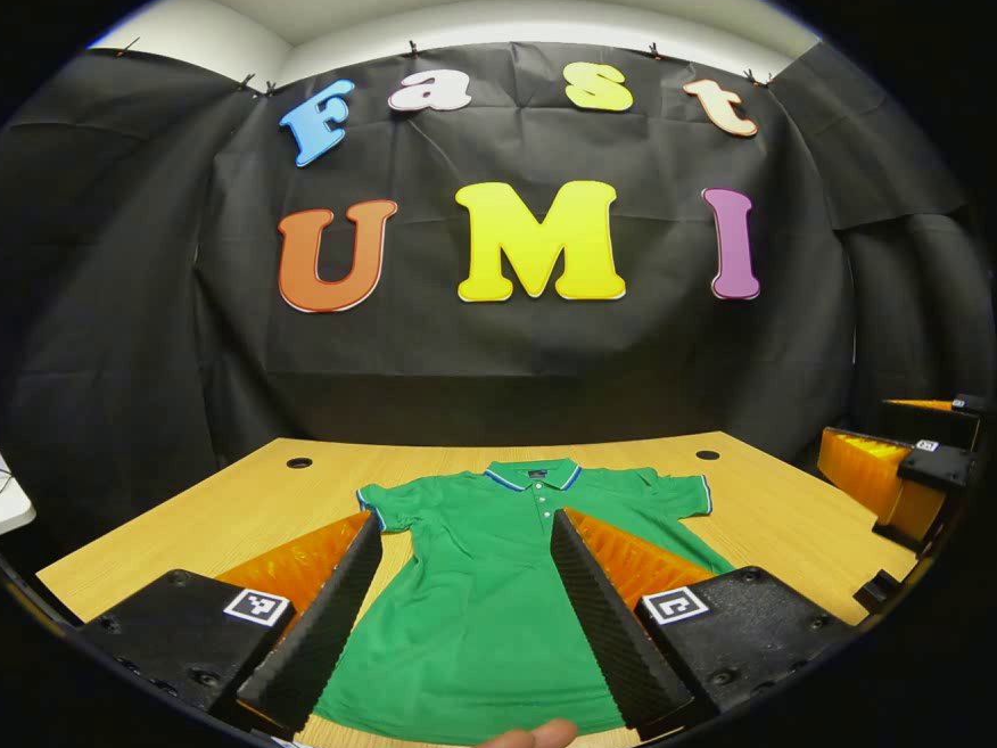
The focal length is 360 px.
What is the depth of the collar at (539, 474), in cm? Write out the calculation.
Real span ≈ 15.6 cm
Opposite edges: (486, 476), (578, 474)
Apparent span = √((578 − 486)² + (476 − 474)²) = 92 px
Distance from the camera = focal length × real span / apparent span = 360 × 15.6 / 92 = 61.0 cm
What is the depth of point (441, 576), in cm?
33.1
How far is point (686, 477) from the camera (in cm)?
51.4
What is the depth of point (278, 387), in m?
0.745
